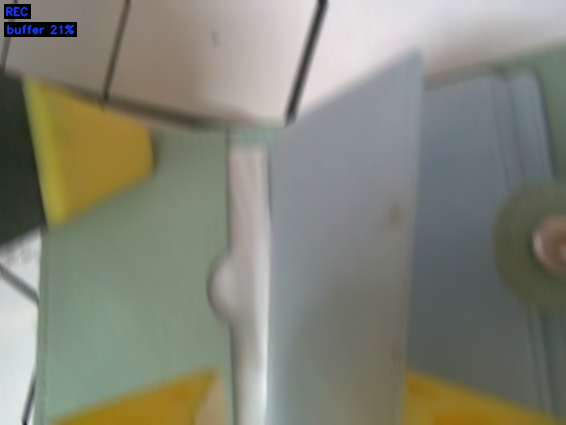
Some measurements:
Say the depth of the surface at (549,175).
About 100 millimetres from the camera.
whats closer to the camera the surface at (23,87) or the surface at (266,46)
It's the surface at (23,87).
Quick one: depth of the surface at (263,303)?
That's 131 millimetres.
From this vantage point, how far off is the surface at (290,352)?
Close to 101 millimetres.
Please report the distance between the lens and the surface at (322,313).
Depth: 91 millimetres.
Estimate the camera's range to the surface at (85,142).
It's 113 millimetres away.
